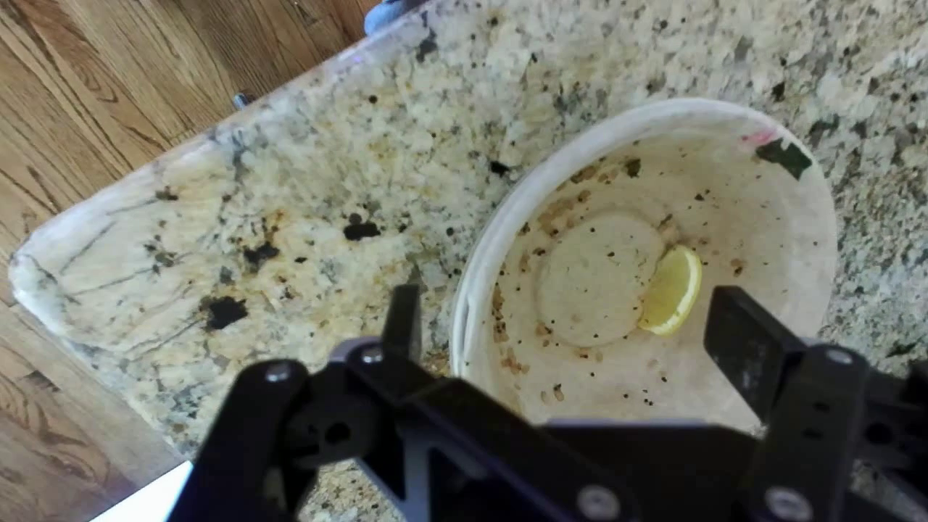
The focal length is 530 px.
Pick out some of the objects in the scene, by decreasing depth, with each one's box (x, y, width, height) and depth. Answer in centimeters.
yellow lemon wedge: [638, 245, 64, 91]; 31.2 cm
white bowl: [451, 99, 386, 330]; 30.9 cm

